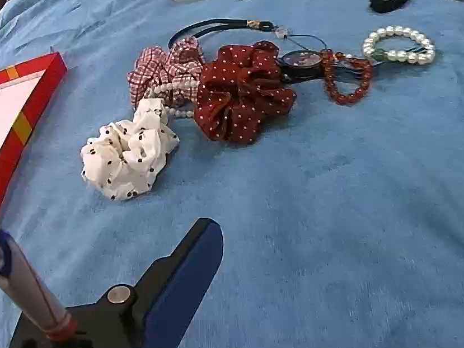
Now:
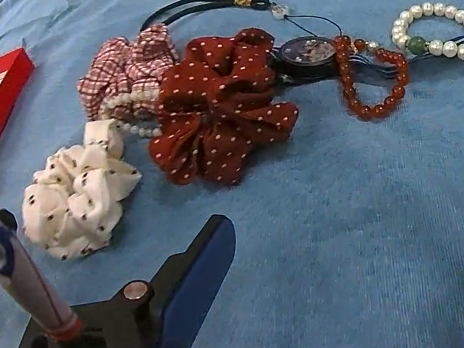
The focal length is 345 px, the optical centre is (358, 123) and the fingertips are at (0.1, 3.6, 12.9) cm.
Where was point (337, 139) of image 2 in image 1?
[321, 115]
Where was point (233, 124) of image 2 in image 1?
[252, 100]
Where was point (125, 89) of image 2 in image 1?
[166, 81]
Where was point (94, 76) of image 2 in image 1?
[141, 71]
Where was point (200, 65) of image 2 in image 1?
[229, 62]
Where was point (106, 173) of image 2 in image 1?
[159, 131]
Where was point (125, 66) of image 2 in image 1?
[164, 66]
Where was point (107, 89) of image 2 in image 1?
[151, 81]
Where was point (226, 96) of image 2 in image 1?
[250, 79]
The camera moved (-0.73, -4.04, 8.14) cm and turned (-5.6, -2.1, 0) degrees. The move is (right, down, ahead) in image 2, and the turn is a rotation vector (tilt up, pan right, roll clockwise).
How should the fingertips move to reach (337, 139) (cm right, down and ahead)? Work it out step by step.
Same point in image 1: (321, 115)
Lens distortion: small
Without the rotation = (321, 115) rotated by (5.6, 2.1, 0) degrees = (334, 81)
Disparity in y = 81 - 139 = -58 px
Pixels from centre = 81 - 123 = -42 px
Depth = (focal length * move down - pixels from centre * move ahead) / disparity = (345 * (-4.04) - (-42) * 8.14) / (-58) = (-1393.8 - (-341.88)) / (-58) = -1051.92 / (-58) = 18.1 cm
Right of the camera = (x - centre x) * depth / focal length = (337 - 358) * 18.1 / 345 = -1.1 cm
Down from the camera = (y - centre y) * depth / focal length = (139 - 123) * 18.1 / 345 = 0.8 cm
From the fingertips = (right, down, depth) - fingertips = (-1.1, 0.8, 18.1) - (0.1, 3.6, 12.9) = (-1.2, -2.8, 5.2) cm
Is that point where the fingertips would close? no
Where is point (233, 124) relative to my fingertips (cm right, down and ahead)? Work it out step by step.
Same point in image 1: (252, 100)
Lens distortion: small
Without the rotation = (252, 100) rotated by (5.6, 2.1, 0) degrees = (265, 66)
Disparity in y = 66 - 124 = -58 px
Pixels from centre = 66 - 123 = -57 px
Depth = (focal length * move down - pixels from centre * move ahead) / disparity = (345 * (-4.04) - (-57) * 8.14) / (-58) = (-1393.8 - (-463.98)) / (-58) = -929.82 / (-58) = 16.0 cm
Right of the camera: about -6.1 cm
Down from the camera: about 0.0 cm
From the fingertips = (right, down, depth) - fingertips = (-6.1, 0.0, 16.0) - (0.1, 3.6, 12.9) = (-6.2, -3.6, 3.1) cm
Is that point where the fingertips would close? no
